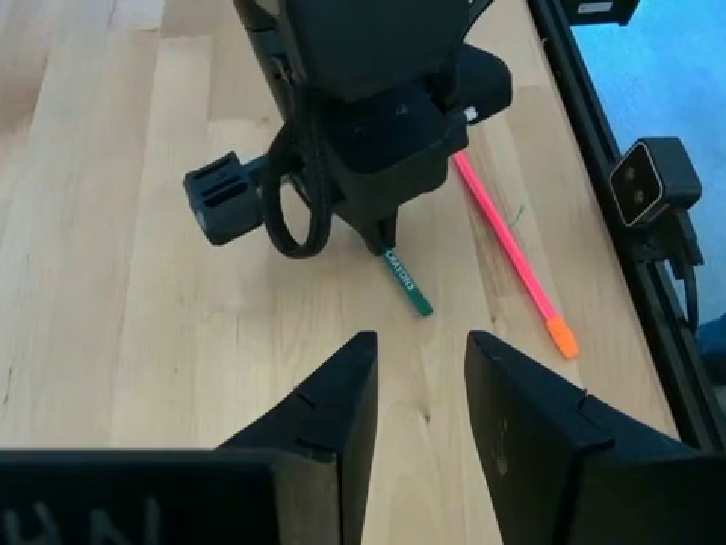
Input: side-to-side offset of the pink pencil from fingertips
Report lengths in m.
Output: Probably 0.106 m right.
Input: By how much should the gripper move forward to bring its tips level with the pink pencil? Report lengths in m.
Output: Still 0.181 m.
